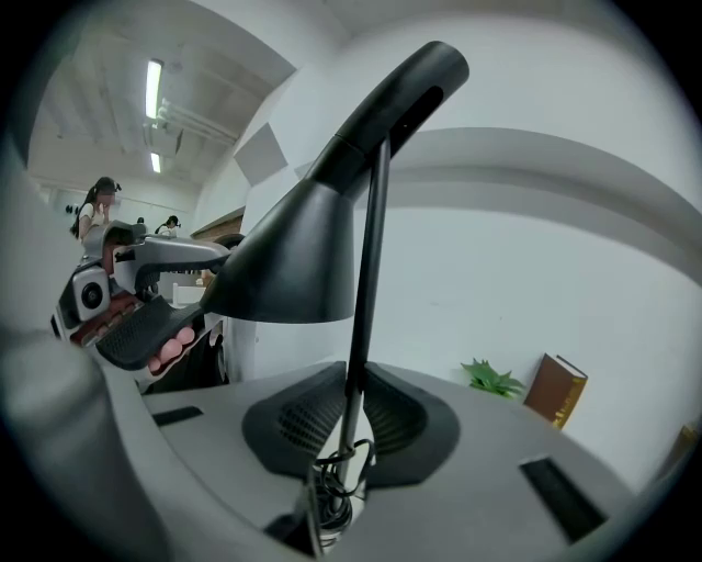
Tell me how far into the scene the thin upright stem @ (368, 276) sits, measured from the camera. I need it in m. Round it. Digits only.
0.10
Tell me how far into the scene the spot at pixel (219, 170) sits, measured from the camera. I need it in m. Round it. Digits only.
1.90
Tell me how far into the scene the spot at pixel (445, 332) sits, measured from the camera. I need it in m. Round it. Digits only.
0.40
